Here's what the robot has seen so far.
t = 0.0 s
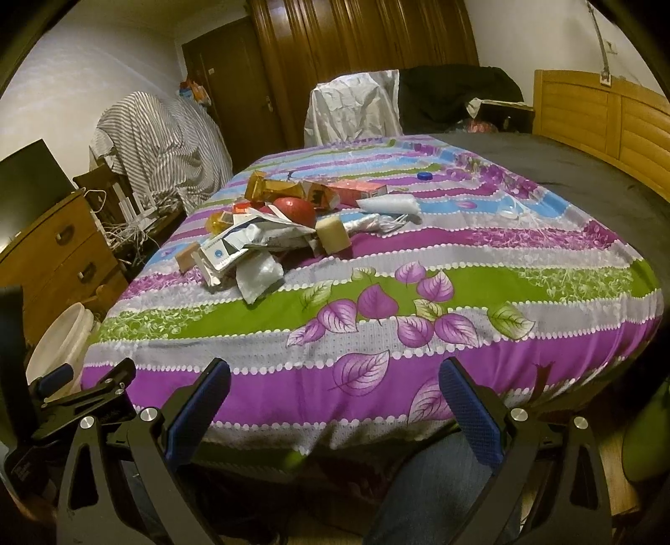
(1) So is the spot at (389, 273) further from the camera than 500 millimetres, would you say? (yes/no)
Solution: no
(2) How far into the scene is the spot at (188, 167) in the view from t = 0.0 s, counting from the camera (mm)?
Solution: 1350 millimetres
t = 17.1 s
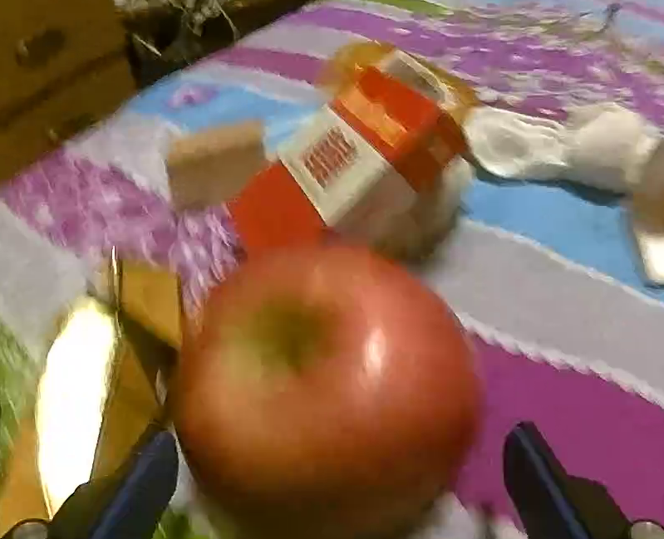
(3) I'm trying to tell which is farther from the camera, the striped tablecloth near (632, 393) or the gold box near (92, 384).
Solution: the striped tablecloth
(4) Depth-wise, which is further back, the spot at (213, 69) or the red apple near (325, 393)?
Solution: the spot at (213, 69)
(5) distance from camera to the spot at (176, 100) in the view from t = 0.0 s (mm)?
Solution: 1428 millimetres
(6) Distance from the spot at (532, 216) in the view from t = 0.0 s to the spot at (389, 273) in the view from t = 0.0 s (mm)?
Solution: 306 millimetres
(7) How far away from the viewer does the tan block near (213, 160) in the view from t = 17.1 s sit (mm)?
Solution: 232 millimetres
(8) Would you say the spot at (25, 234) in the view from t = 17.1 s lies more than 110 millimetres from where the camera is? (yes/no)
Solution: yes
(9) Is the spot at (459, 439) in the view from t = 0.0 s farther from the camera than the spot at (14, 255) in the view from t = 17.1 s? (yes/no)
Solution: no
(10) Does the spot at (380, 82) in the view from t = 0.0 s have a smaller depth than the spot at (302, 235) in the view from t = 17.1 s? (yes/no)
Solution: no
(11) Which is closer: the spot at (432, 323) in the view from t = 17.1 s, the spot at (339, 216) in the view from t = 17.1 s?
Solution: the spot at (432, 323) in the view from t = 17.1 s
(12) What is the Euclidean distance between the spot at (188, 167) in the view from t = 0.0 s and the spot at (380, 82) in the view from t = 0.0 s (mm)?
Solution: 1422 millimetres
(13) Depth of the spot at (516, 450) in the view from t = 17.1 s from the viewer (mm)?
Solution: 101 millimetres
